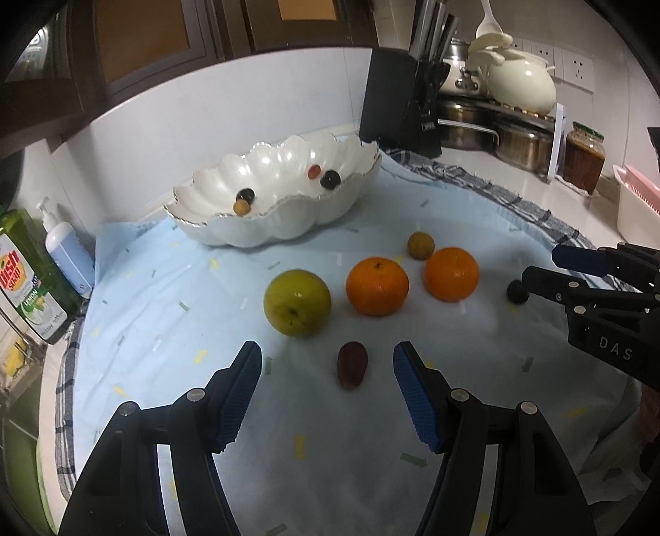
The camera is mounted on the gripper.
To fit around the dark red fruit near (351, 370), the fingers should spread 0.8 inches.
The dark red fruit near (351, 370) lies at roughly 5.8 inches from the camera.
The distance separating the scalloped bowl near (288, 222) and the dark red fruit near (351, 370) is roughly 5.4 inches.
